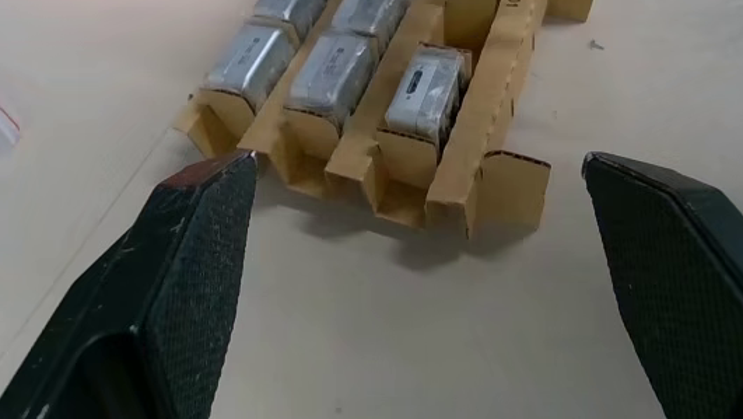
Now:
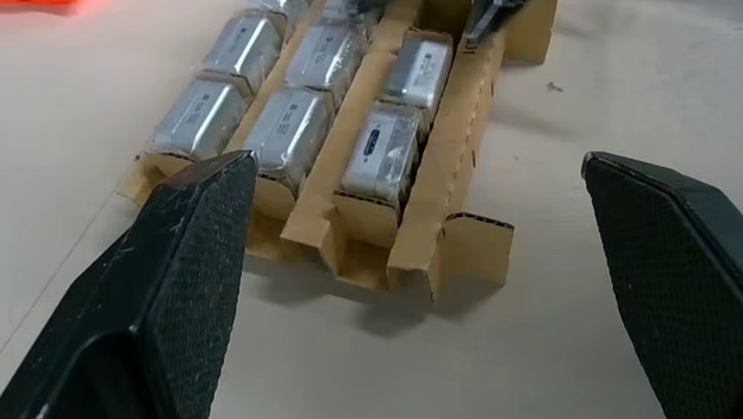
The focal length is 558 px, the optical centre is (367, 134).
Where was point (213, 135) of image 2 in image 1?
[262, 76]
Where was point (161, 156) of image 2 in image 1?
[214, 93]
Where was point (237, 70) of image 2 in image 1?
[286, 16]
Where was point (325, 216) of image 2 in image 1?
[367, 152]
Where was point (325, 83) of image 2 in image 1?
[371, 29]
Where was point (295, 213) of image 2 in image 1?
[339, 149]
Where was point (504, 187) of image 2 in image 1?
[541, 137]
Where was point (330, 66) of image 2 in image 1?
[377, 13]
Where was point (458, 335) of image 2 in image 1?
[490, 272]
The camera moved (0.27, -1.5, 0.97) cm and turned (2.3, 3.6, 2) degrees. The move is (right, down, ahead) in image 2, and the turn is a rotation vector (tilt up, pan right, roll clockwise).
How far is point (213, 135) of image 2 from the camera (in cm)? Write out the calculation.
Match in image 1: (262, 76)
Lens distortion: small
Corrected for the turn = (262, 76) rotated by (-2.3, -3.6, -2) degrees = (224, 102)
Shift in y = 102 - 135 = -33 px
Pixels from centre = 102 - 134 = -32 px
Depth = (focal length · move down - pixels from centre · move ahead) / shift = (558 · (-1.5) - (-32) · 0.97) / (-33) = (-837 - (-31.04)) / (-33) = -805.96 / (-33) = 24.4 cm
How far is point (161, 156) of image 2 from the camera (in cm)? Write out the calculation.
Match in image 1: (214, 93)
Lens distortion: small
Corrected for the turn = (214, 93) rotated by (-2.3, -3.6, -2) degrees = (175, 121)
Shift in y = 121 - 156 = -35 px
Pixels from centre = 121 - 134 = -13 px
Depth = (focal length · move down - pixels from centre · move ahead) / shift = (558 · (-1.5) - (-13) · 0.97) / (-35) = (-837 - (-12.61)) / (-35) = -824.39 / (-35) = 23.6 cm
